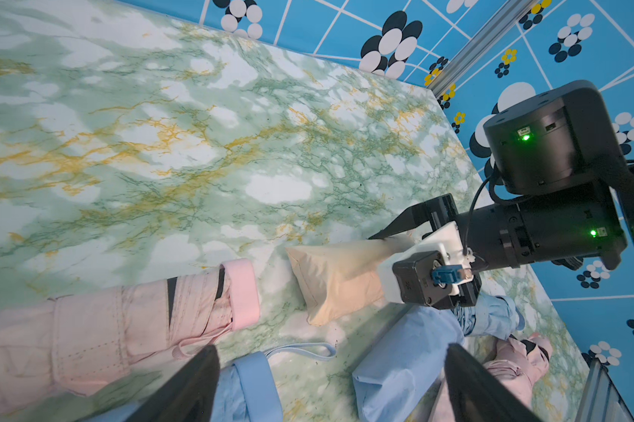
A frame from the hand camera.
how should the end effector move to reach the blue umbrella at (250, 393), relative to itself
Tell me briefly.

Go 0.056 m left, 0.106 m down and 0.048 m forward.

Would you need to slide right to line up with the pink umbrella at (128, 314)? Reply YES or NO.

NO.

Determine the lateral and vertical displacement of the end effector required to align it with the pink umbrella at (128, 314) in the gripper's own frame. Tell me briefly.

Shift 0.128 m left and 0.040 m down.

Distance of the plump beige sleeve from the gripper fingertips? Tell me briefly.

The gap is 0.150 m.

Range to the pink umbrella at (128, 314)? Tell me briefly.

I'd estimate 0.163 m.

